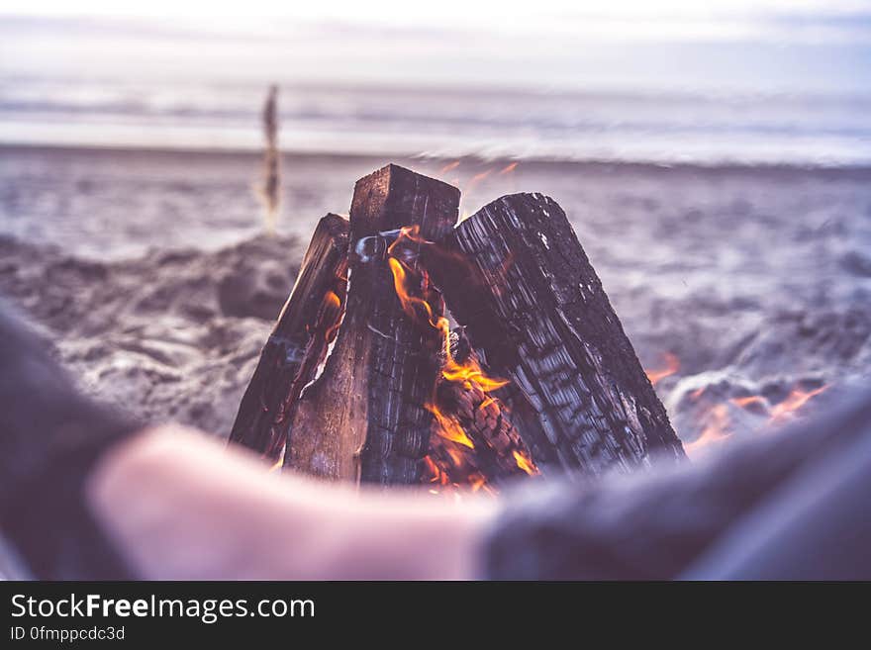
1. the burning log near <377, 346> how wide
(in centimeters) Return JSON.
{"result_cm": 10.8}
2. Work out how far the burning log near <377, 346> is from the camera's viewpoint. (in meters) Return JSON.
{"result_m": 1.213}
